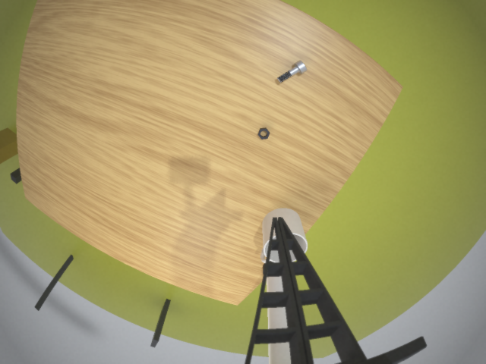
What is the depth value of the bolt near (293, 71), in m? 0.30
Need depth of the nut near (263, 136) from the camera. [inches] 15
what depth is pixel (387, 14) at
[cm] 82
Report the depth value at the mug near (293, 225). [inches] 16
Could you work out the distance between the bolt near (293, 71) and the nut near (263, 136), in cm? 13
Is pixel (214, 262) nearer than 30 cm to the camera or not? No.
